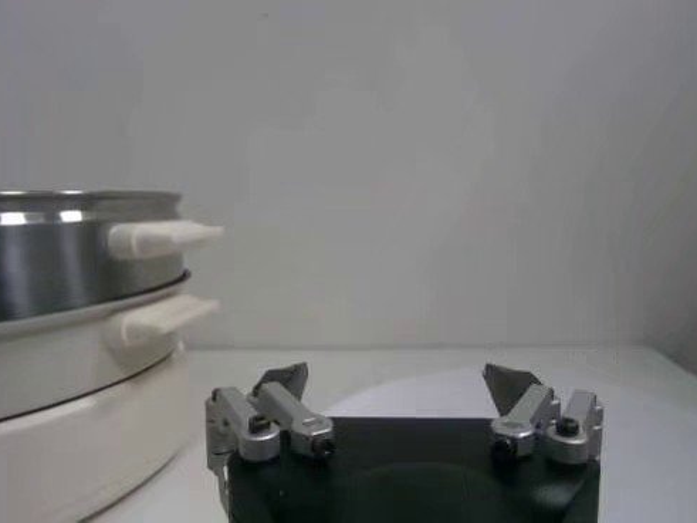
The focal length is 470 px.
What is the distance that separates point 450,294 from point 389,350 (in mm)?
114

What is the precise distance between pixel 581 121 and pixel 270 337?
1.672ft

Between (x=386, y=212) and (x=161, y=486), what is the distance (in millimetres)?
408

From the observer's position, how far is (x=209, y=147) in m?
0.66

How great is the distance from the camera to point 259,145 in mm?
649

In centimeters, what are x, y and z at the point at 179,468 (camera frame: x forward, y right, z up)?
(37.7, -13.5, -16.5)

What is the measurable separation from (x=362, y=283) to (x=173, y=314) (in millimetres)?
349

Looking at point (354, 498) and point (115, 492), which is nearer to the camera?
point (354, 498)

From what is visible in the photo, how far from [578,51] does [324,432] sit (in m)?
0.60

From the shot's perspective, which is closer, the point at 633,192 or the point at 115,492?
the point at 115,492

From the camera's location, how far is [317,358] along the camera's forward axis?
2.058ft

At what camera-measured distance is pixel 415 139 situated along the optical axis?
60.9cm

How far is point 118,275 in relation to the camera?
0.32m

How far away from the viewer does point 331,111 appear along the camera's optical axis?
2.047 ft

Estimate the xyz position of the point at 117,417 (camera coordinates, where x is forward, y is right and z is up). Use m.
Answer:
(0.320, -0.155, -0.104)

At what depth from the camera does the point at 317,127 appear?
2.069 ft

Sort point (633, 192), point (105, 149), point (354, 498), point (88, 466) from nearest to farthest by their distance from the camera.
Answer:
point (354, 498) < point (88, 466) < point (633, 192) < point (105, 149)

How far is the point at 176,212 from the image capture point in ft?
1.27

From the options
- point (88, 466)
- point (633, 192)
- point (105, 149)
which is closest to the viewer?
point (88, 466)

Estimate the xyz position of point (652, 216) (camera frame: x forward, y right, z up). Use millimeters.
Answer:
(574, 392, 58)

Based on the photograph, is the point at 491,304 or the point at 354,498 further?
the point at 491,304

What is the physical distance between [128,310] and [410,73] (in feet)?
1.49

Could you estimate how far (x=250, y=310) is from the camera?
677 millimetres
